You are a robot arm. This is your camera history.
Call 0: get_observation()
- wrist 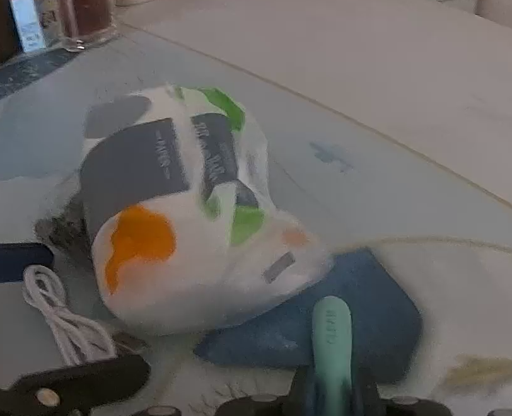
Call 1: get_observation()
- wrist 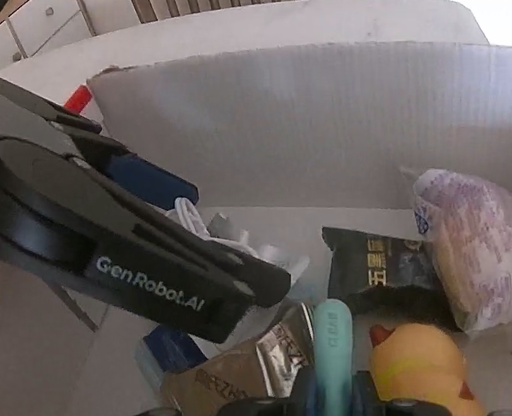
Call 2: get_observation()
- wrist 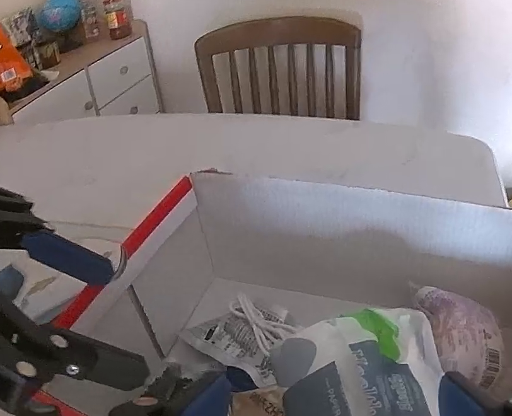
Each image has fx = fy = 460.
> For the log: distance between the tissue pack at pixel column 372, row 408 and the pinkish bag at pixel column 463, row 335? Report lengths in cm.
9.2
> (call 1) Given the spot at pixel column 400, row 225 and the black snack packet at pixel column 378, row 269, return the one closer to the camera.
black snack packet at pixel column 378, row 269
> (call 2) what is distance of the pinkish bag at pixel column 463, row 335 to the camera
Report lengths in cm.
25.1
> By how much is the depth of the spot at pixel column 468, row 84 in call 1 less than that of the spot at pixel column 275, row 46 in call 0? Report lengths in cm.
21.1
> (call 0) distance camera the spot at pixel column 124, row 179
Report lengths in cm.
17.7
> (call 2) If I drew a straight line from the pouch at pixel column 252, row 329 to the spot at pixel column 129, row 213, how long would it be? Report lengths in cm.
28.1
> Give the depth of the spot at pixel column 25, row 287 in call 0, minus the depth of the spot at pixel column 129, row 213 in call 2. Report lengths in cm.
-35.0
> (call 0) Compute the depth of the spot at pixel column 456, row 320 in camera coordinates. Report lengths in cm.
18.0
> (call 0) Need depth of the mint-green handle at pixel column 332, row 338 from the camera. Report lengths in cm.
13.0
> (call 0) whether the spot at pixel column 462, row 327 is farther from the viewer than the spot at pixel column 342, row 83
No.
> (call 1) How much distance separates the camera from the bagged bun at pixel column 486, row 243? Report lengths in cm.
17.0
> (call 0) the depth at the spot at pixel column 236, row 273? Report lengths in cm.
16.5
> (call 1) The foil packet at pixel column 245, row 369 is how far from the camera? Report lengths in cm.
17.2
